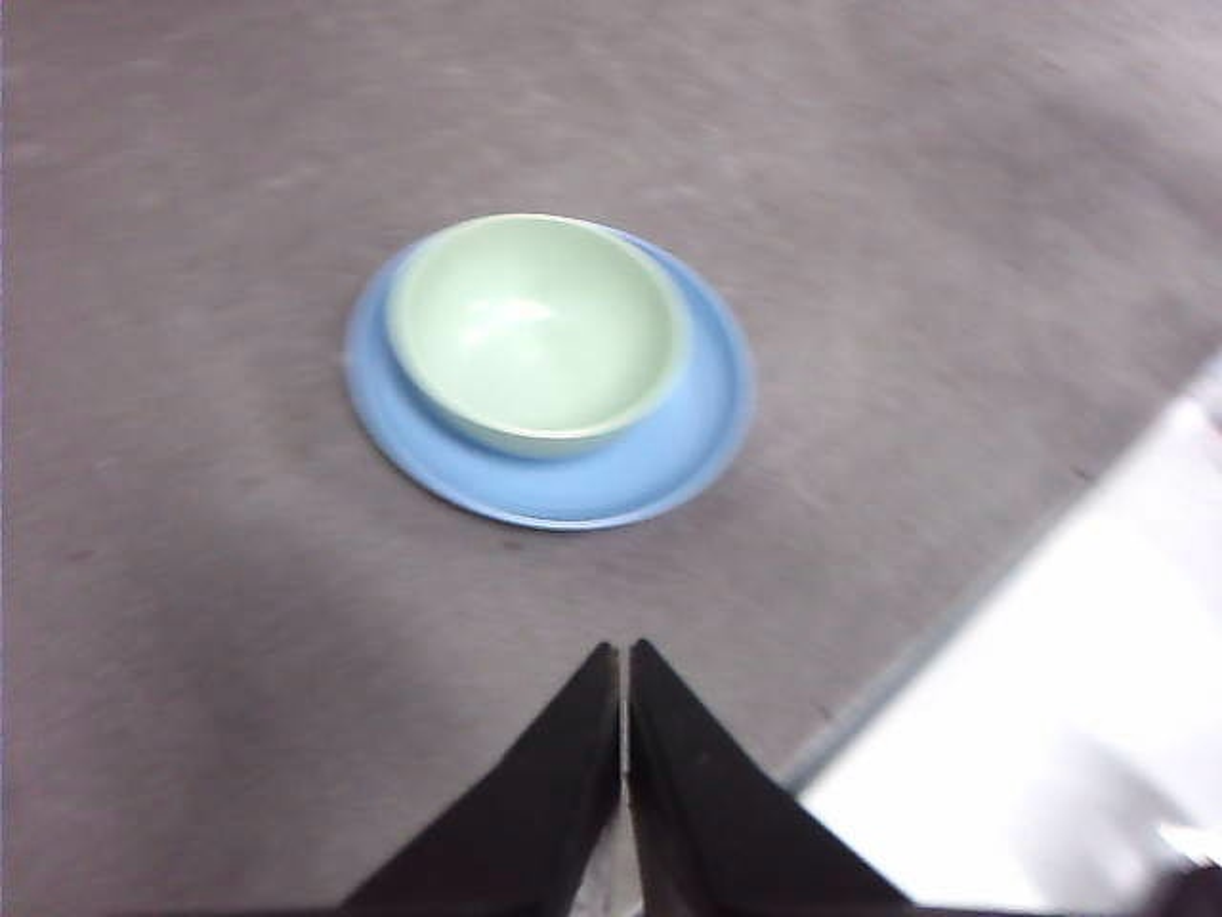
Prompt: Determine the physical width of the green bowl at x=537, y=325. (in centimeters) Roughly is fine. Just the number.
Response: 14

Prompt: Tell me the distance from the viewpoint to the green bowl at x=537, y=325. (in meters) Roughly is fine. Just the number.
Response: 0.48

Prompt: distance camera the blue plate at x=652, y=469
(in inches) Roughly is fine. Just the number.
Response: 17

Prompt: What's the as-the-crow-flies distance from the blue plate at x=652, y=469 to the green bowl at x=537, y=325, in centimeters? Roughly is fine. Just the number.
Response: 11

